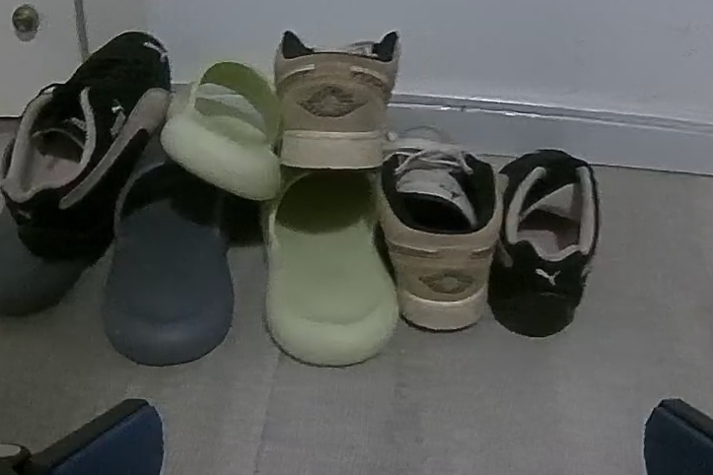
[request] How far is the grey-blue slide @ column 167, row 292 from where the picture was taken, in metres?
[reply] 0.530m.
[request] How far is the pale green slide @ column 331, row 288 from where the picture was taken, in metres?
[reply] 0.546m.
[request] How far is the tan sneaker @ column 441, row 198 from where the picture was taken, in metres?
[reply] 0.560m.
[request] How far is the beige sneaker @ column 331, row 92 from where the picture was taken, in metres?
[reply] 0.494m.
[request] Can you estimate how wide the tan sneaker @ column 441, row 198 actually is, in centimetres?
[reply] Best guess: 8.3cm.
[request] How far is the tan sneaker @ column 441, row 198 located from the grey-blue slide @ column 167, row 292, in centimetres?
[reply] About 21.9cm, straight-line.
